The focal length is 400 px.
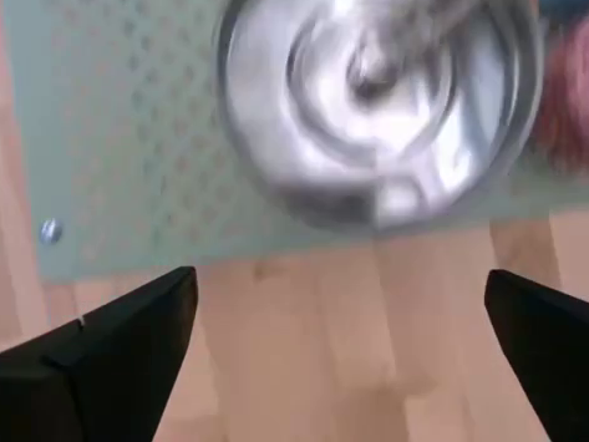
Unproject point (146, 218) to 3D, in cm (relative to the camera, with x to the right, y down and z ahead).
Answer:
(-6.5, -0.1, 18.1)

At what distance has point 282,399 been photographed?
0.315 meters

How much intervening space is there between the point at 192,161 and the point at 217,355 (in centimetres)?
18.9

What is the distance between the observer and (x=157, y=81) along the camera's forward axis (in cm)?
18.1

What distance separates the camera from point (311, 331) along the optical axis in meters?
0.314

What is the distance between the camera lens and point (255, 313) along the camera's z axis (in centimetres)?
31.5

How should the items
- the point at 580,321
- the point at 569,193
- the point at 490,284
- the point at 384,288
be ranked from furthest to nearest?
1. the point at 384,288
2. the point at 569,193
3. the point at 490,284
4. the point at 580,321

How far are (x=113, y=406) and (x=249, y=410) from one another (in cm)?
27.1

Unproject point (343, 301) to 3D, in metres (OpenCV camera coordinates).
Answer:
(0.038, 0.063, 0.313)

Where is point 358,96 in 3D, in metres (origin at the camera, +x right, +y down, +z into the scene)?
(0.028, -0.054, 0.174)

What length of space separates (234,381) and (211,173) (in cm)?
20.0

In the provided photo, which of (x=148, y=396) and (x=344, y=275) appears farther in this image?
(x=344, y=275)

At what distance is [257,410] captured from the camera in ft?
1.035

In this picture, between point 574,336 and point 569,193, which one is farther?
point 569,193

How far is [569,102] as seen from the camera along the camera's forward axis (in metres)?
0.138

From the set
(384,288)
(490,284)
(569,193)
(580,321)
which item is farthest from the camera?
(384,288)

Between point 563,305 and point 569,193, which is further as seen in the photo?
point 569,193

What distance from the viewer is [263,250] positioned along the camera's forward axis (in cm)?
18.0

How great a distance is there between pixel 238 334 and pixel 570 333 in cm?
26.8

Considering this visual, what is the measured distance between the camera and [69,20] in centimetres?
18.2

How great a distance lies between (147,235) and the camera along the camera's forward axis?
0.594 ft

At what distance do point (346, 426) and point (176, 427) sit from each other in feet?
0.438

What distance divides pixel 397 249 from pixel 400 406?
12.3 cm
